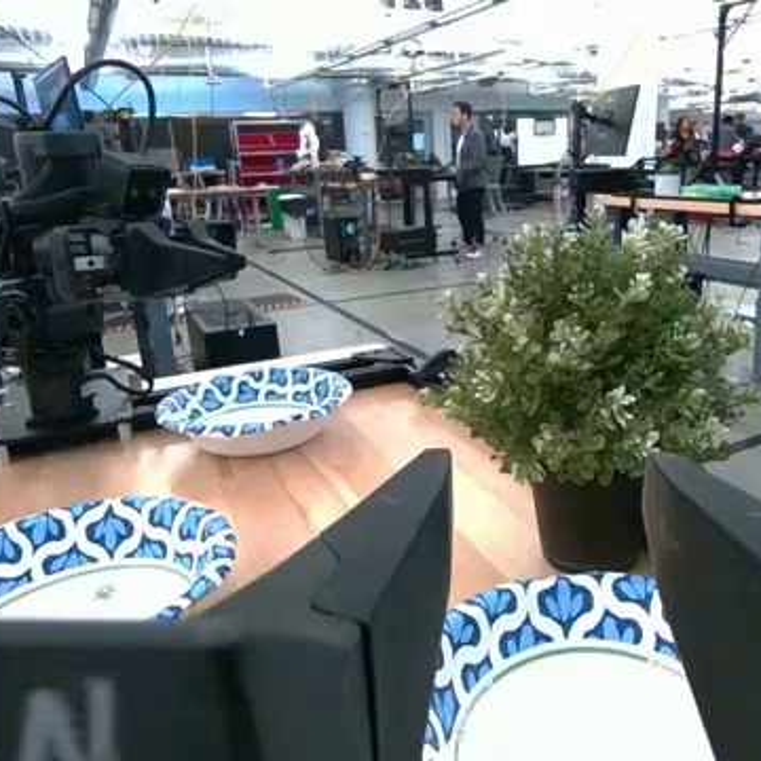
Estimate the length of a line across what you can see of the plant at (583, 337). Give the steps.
Actual size ~ 13.5 cm
Edge pixels: (565, 235), (609, 480)
Size in the image = sqrt((609 - 565)**2 + (480 - 235)**2) = 249 px
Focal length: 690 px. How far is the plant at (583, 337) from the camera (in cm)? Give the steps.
Distance from the camera = focal length * actual size / size in the image = 690 * 13.5 / 249 = 37.4 cm
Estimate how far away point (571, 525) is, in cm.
42.1
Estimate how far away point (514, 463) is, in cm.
35.5
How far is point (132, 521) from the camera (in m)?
0.454
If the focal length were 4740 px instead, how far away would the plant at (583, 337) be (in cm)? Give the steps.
Distance from the camera = focal length * actual size / size in the image = 4740 * 13.5 / 249 = 257.0 cm
